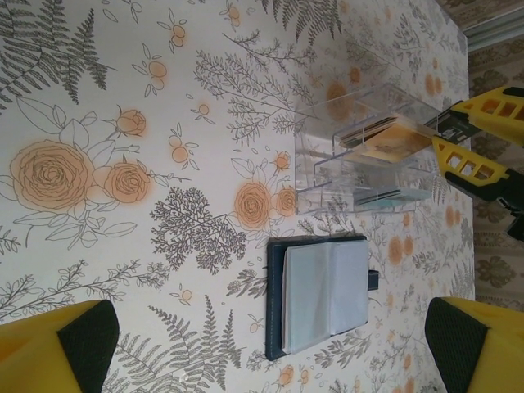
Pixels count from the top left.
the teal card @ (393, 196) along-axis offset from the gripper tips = 241 millimetres
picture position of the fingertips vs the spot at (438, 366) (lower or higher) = higher
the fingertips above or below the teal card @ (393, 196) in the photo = below
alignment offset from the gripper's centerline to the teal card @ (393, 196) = 136 millimetres right / 77 millimetres down
